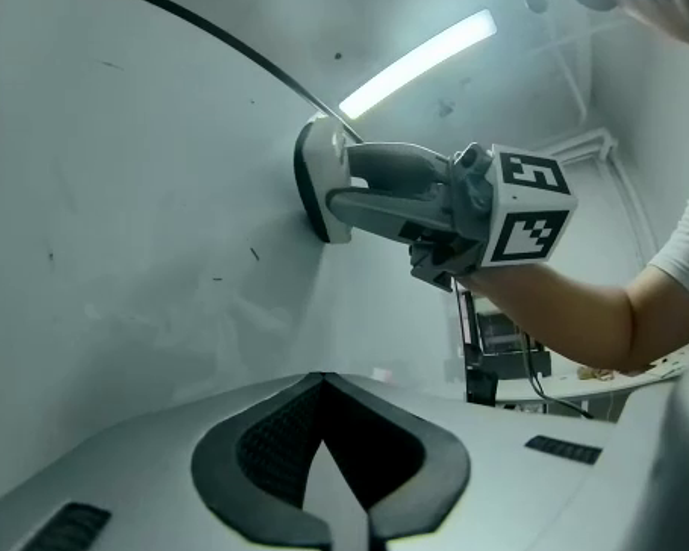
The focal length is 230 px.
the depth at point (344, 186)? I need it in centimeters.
18.1 cm.
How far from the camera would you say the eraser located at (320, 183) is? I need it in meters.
0.171 m.
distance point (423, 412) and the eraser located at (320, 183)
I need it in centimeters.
16.2 cm.
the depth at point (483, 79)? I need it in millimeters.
1203 mm.
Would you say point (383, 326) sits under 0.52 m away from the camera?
Yes.
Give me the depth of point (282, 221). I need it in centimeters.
19.7 cm.
